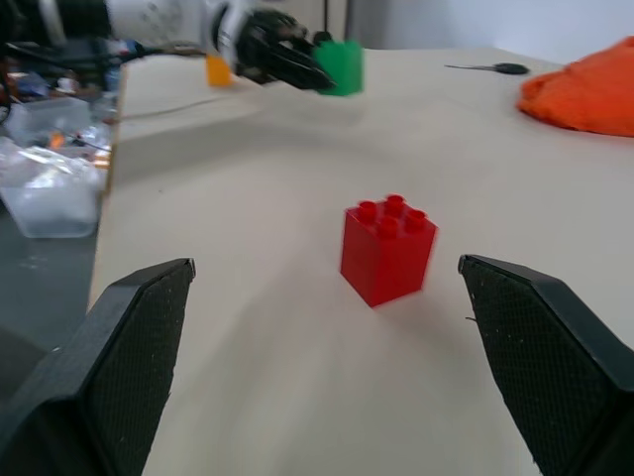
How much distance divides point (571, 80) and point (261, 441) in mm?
473

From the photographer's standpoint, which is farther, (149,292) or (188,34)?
(188,34)

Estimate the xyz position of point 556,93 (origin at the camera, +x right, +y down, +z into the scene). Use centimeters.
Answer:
(26.0, -15.1, 41.1)

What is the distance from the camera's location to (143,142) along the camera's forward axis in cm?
34.0

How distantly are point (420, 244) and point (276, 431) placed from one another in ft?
0.311

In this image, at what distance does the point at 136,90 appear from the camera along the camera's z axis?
0.479m

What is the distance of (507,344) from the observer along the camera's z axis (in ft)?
0.265

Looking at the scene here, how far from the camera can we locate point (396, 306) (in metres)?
0.178

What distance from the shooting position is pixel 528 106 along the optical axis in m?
0.436

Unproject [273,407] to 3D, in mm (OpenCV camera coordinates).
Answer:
(-13, 59, 135)

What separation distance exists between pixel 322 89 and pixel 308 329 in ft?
0.789

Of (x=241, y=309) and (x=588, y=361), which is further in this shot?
(x=241, y=309)

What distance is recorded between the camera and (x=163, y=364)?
8.1 cm

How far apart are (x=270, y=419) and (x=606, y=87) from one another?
45.5 centimetres

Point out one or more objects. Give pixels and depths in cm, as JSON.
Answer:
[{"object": "red cube", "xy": [387, 249], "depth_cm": 16.3}]

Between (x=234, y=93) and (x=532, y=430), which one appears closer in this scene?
(x=532, y=430)

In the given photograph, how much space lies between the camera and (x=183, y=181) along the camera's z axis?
28.2 cm

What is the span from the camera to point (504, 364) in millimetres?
82
